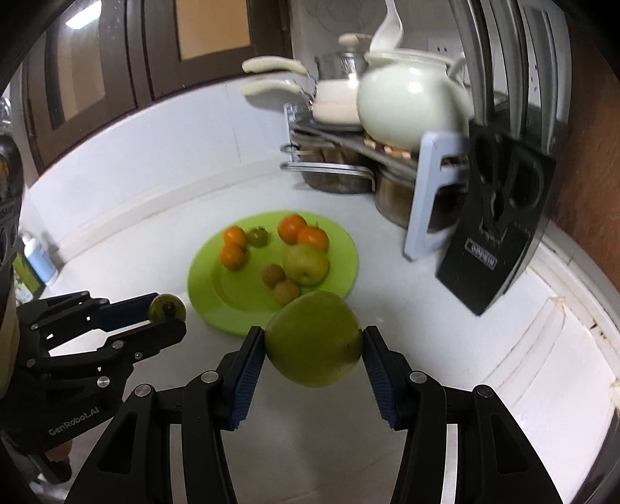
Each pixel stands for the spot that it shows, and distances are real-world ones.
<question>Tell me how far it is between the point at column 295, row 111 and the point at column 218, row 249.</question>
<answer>Roughly 35.5 cm.</answer>
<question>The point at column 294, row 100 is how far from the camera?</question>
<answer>Roughly 45.9 cm.</answer>
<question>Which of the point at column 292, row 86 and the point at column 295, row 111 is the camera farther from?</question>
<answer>The point at column 295, row 111.</answer>
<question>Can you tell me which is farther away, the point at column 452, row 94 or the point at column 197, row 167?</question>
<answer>The point at column 197, row 167.</answer>
